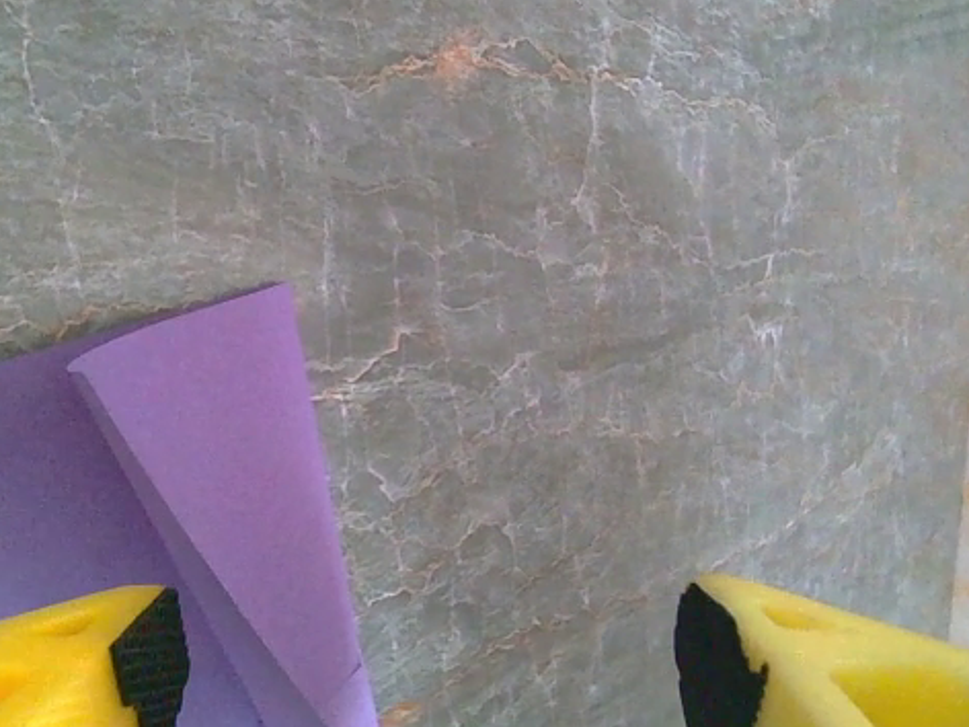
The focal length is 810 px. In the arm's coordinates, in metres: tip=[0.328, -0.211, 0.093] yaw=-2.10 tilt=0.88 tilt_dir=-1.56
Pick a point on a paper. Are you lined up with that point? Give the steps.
Paper: pixel (3, 489)
Spot straight below the gripper: (120, 502)
Gap right in the picture: about -0.020 m
Gap up in the picture: about 0.006 m
Picture right, in the arm's axes = (cos(yaw), sin(yaw)) = (cos(-2.10), sin(-2.10)) = (-0.505, -0.863)
Picture up, in the arm's axes = (-sin(yaw), cos(yaw)) = (0.863, -0.505)
Move = gap right * picture right + gap up * picture up = -0.020 * (-0.505, -0.863) + 0.006 * (0.863, -0.505) = (0.015, 0.014) m
Target = tip + move = (0.328, -0.211) + (0.015, 0.014) = (0.343, -0.197) m
Length of the move = sqrt(0.015^2 + 0.014^2) = 0.021 m
Lined up (within 0.02 m)? 0.021 >= 0.02, so no
